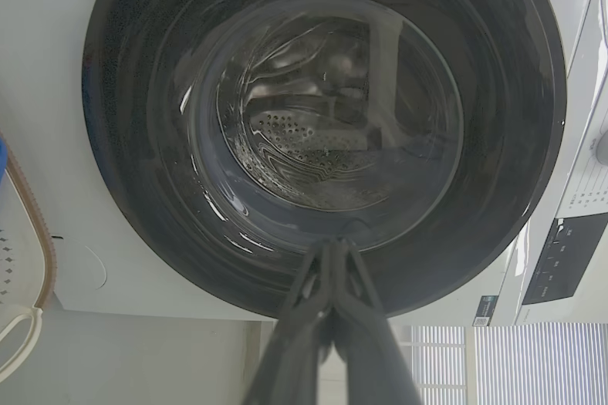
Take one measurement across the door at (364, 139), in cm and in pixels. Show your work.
Actual size ~ 49.8 cm
Endpoints: (89, 139), (561, 139)
Size in pixels = 561 - 89 = 472 px
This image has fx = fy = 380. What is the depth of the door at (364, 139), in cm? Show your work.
Distance from the camera = focal length * actual size / size in pixels = 380 * 49.8 / 472 = 40.1 cm
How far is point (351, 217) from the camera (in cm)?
52.0
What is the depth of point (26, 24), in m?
0.38
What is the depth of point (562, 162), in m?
0.44
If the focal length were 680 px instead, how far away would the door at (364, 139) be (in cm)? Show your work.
Distance from the camera = focal length * actual size / size in pixels = 680 * 49.8 / 472 = 71.7 cm
